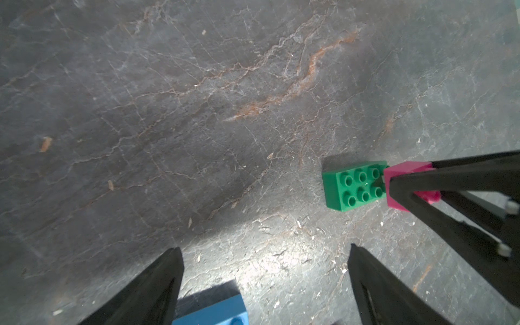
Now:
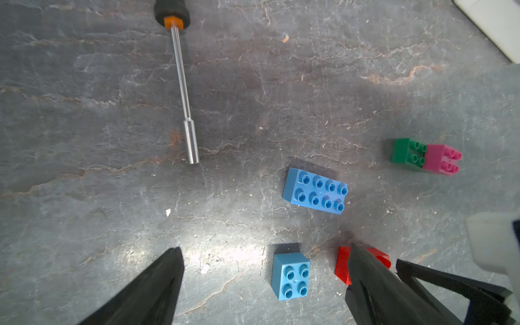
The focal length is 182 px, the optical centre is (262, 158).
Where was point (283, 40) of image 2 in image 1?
[42, 148]
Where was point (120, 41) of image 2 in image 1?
out of view
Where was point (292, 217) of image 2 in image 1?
out of view
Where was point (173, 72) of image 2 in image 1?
out of view
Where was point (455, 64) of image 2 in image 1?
[375, 18]
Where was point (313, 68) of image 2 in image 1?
[127, 159]
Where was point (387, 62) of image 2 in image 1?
[264, 74]
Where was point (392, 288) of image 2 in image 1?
on the gripper
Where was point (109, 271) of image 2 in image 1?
out of view
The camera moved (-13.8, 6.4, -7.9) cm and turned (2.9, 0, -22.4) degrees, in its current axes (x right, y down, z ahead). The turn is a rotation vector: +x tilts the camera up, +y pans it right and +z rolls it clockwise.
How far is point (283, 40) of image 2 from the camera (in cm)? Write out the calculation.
Match in image 1: (42, 148)
Lens distortion: small, but non-square pixels can throw off triangulation
Estimated depth ≈ 18.5 cm
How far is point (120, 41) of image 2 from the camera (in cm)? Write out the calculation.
Match in image 1: out of view, so can't triangulate
Estimated depth ≈ 13.7 cm
